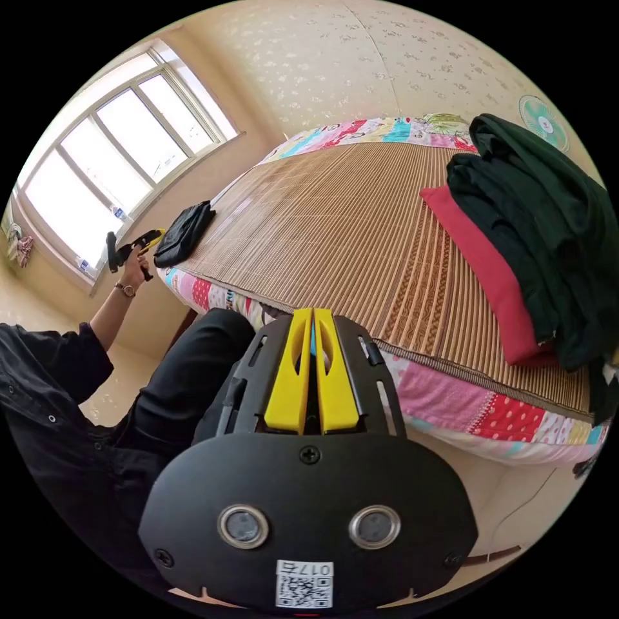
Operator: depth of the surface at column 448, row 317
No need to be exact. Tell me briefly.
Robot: Depth: 21 cm.
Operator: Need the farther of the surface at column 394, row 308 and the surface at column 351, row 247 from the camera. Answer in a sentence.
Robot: The surface at column 351, row 247 is further.
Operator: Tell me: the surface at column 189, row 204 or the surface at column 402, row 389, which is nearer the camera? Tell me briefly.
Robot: Should be the surface at column 402, row 389.
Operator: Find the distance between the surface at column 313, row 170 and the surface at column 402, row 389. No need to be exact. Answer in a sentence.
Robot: I get 81 cm.
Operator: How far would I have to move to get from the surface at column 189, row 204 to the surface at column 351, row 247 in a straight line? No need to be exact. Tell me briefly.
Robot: Straight line: 170 cm.
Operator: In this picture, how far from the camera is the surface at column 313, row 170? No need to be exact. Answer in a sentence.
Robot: It's roughly 61 cm from the lens.
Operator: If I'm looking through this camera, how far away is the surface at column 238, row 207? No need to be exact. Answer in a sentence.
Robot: I'd say 70 cm.
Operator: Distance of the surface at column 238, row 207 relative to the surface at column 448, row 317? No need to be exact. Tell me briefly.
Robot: Just about 87 cm.
